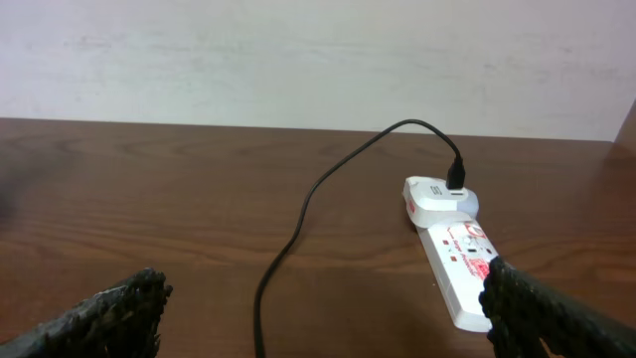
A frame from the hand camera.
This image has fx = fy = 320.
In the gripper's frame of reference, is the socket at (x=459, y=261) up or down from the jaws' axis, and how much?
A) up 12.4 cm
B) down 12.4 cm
B)
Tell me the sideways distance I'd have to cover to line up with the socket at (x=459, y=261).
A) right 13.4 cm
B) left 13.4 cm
A)
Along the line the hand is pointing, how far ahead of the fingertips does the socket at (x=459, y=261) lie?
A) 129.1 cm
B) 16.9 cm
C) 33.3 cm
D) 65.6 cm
B)
